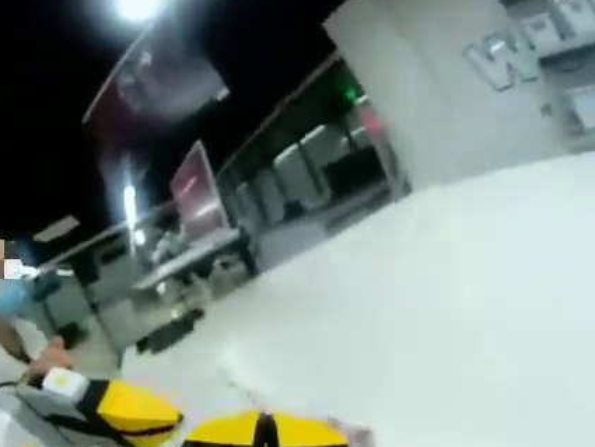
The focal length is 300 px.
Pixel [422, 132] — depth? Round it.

107 inches

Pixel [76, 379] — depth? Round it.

5 inches

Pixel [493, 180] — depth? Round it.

31 inches

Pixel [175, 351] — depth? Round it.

17 inches

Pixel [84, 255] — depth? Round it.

134 inches

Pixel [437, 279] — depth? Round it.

13 inches

